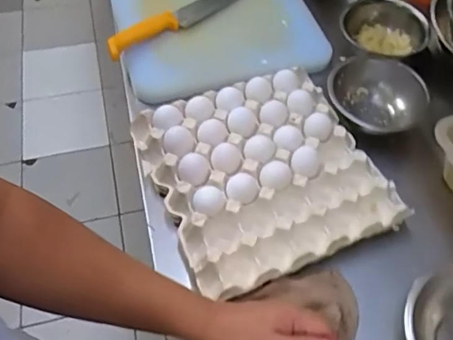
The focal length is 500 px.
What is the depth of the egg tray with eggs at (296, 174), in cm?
68.1
